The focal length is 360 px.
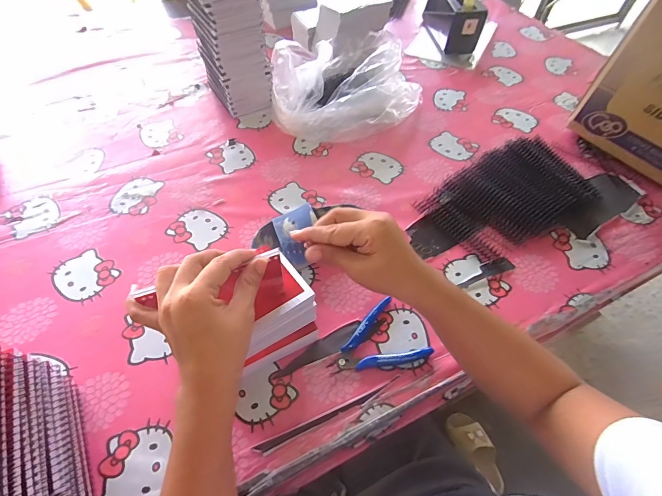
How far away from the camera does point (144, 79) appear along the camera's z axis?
785 millimetres

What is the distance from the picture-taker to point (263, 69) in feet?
2.188

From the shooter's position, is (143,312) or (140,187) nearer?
(143,312)

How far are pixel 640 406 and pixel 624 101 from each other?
1.097 meters

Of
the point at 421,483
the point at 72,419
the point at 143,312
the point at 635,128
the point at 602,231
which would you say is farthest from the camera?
the point at 635,128

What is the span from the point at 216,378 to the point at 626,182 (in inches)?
28.79

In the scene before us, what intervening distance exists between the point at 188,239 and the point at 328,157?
28.3 centimetres

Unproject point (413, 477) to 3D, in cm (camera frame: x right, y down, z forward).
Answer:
(10.8, 30.4, 47.8)

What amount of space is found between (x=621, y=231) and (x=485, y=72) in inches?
19.06

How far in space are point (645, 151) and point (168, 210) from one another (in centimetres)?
78.8

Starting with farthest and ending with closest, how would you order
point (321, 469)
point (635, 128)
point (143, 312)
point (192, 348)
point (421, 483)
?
point (635, 128) > point (421, 483) > point (321, 469) > point (143, 312) > point (192, 348)

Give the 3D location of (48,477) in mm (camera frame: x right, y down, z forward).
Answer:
(-235, 190, 288)

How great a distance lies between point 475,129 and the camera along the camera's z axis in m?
0.713

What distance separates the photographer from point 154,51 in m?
0.847

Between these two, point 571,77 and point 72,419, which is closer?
point 72,419

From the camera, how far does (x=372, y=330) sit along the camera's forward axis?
456 millimetres

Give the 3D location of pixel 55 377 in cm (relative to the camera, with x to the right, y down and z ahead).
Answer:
(-28.1, 13.2, 35.7)

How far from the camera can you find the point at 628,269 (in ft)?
1.730

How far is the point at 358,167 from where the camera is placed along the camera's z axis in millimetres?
639

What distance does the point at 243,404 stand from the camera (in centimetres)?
40.0

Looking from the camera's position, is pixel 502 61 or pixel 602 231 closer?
pixel 602 231

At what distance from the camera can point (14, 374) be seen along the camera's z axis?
301 millimetres

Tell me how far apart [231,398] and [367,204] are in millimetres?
387
